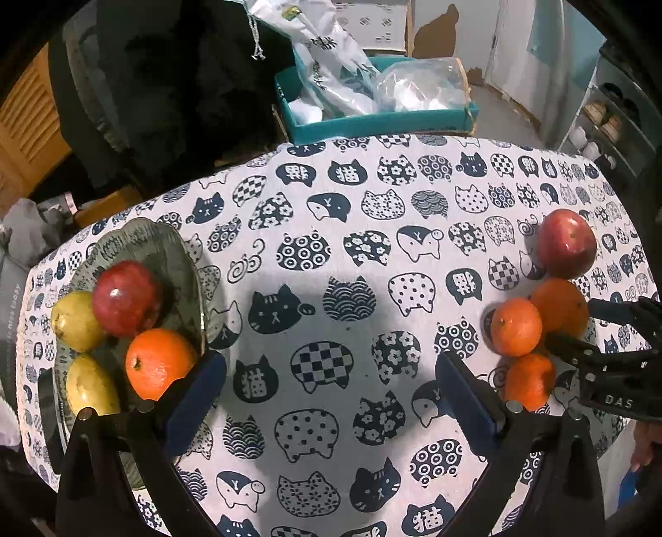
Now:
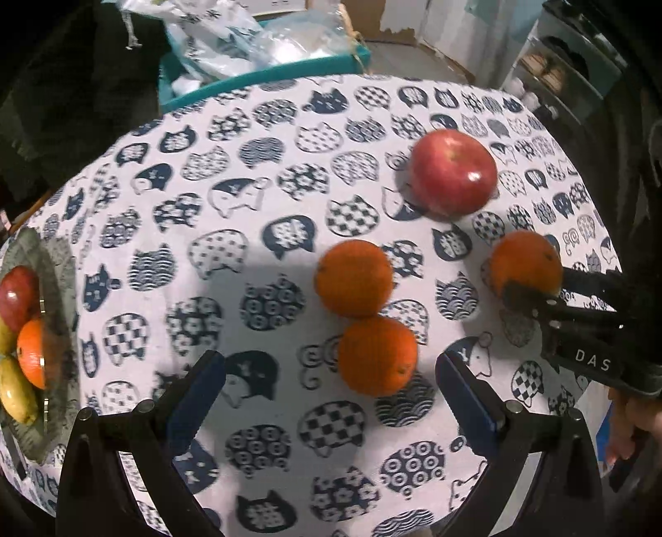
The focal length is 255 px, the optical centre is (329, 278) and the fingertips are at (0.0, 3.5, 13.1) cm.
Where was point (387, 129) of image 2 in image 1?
[515, 196]
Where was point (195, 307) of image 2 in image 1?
[396, 340]
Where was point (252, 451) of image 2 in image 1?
[432, 463]
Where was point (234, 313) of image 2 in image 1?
[429, 347]
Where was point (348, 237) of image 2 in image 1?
[503, 291]
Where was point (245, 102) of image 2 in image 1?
[407, 150]
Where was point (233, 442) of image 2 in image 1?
[419, 456]
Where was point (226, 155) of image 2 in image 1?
[401, 200]
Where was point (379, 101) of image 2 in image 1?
[506, 169]
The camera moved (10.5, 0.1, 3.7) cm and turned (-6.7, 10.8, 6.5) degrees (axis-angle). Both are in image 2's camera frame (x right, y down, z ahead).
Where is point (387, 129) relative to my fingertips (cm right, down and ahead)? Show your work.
Match in image 1: (515, 196)
Lens distortion: too large to triangulate
Depth: about 21.8 cm
Right of the camera: about 5.8 cm
Down from the camera: about -15.0 cm
From the fingertips = (right, down, depth) - fingertips = (5.8, -15.0, 21.8) - (0.0, 3.5, 13.1) = (5.8, -18.5, 8.7) cm
Is that point where the fingertips would close? no
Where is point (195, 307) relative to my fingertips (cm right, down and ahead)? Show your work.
Match in image 1: (396, 340)
Lens distortion: too large to triangulate
Depth: about 14.8 cm
Right of the camera: about -8.6 cm
Down from the camera: about 1.9 cm
From the fingertips = (right, down, depth) - fingertips = (-8.6, 1.9, 14.8) - (0.0, 3.5, 13.1) = (-8.6, -1.6, 1.7) cm
Is that point where the fingertips would close? no
